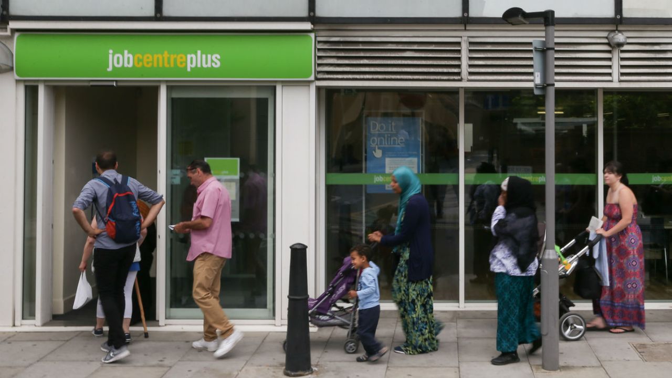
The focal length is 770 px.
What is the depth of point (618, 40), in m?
8.641
